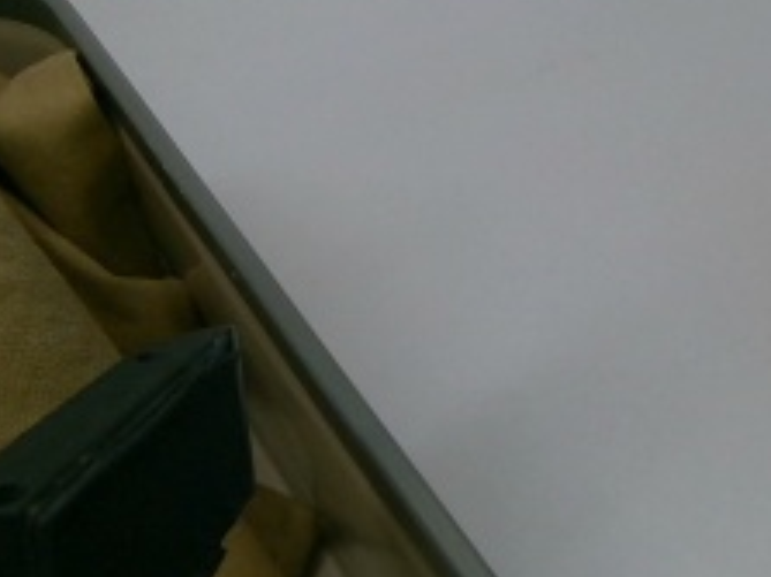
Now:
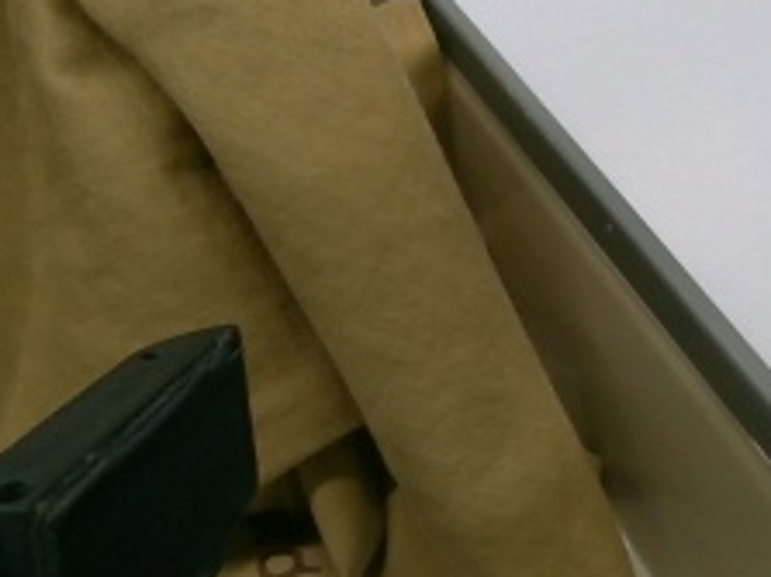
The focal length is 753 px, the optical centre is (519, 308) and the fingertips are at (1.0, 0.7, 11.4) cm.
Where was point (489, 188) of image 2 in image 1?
[174, 244]
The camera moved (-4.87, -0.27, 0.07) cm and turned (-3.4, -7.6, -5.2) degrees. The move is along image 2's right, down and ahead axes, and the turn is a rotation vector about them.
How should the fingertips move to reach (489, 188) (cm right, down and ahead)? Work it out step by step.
In image 1: (174, 244)
Lens distortion: small
Without the rotation = (174, 244) rotated by (3.4, 7.6, 5.2) degrees = (295, 178)
Parallax in x = 295 - 489 = -194 px
Pixels from centre = 295 - 519 = -224 px
Depth = (focal length * move right - pixels from centre * move ahead) / parallax = (753 * (-4.87) - (-224) * 0.07) / (-194) = (-3667.11 - (-15.68)) / (-194) = -3651.43 / (-194) = 18.8 cm
Right of the camera = (x - centre x) * depth / focal length = (489 - 519) * 18.8 / 753 = -0.7 cm
Down from the camera = (y - centre y) * depth / focal length = (188 - 308) * 18.8 / 753 = -3.0 cm
From the fingertips = (right, down, depth) - fingertips = (-0.7, -3.0, 18.8) - (1.0, 0.7, 11.4) = (-1.7, -3.7, 7.4) cm
Would closing now pinch that exact spot? no
